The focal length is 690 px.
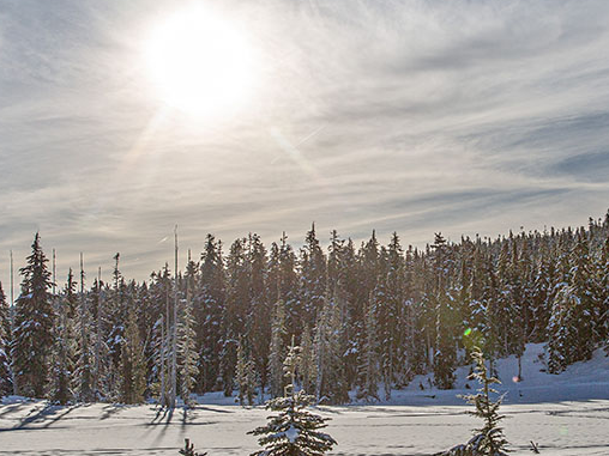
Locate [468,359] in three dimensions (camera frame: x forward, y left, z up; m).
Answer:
(73.82, -18.16, -14.66)

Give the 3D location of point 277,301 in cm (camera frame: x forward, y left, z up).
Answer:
(7839, 256, -836)

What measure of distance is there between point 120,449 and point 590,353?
57594 millimetres

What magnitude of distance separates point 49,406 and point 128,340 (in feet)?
113

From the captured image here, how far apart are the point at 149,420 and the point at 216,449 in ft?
40.1

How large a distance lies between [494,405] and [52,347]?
150ft

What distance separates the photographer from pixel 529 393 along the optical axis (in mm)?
51526

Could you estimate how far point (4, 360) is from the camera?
220 feet

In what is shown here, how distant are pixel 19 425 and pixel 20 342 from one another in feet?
84.5

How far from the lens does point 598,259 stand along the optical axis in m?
70.4

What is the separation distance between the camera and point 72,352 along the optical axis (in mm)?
58209

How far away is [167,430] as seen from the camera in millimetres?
26882

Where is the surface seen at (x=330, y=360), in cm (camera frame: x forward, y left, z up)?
(6527, -269, -1271)

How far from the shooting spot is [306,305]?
80.1 metres

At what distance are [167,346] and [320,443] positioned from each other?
4417 centimetres

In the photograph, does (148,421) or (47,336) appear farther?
(47,336)

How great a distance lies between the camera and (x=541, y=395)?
162 feet

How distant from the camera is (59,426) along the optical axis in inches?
1100

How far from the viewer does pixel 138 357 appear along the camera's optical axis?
6756cm
